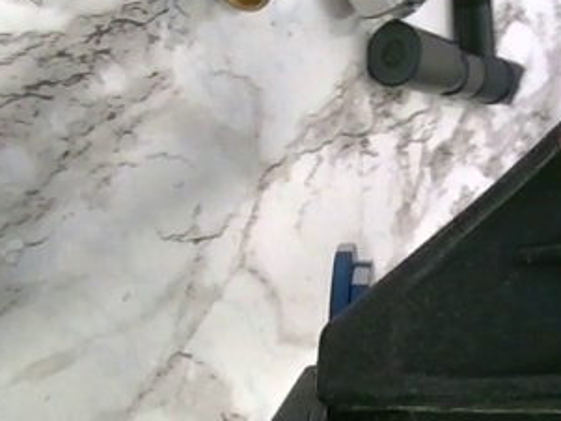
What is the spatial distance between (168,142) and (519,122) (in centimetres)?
29.3

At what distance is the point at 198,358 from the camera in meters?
0.250

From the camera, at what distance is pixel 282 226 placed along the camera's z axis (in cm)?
28.5

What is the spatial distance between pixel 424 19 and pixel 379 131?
0.232 ft

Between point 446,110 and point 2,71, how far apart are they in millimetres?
243

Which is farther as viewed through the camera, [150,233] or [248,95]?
[248,95]

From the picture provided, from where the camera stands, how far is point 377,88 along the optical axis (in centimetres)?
33.7

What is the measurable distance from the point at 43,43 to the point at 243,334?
0.381ft

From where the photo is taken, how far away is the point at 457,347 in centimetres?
11.0

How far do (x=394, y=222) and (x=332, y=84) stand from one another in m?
0.075

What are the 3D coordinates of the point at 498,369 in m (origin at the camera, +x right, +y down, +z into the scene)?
(0.034, 0.024, 0.108)

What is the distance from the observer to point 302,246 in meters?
0.294

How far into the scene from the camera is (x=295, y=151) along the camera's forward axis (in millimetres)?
292

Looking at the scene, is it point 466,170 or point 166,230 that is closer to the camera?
point 166,230

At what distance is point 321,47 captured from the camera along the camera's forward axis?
0.306 meters

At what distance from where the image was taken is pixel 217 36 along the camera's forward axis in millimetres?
261

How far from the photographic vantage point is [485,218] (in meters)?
0.117

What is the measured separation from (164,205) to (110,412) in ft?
0.218

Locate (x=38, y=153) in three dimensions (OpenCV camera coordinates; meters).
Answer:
(-0.064, -0.015, 0.209)

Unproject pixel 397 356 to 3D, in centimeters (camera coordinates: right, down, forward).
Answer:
(1.8, 2.3, 11.2)

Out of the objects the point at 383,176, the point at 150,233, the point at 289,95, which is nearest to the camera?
the point at 150,233

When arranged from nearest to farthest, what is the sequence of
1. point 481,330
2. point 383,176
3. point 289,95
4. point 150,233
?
point 481,330
point 150,233
point 289,95
point 383,176

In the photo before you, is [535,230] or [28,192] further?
[28,192]
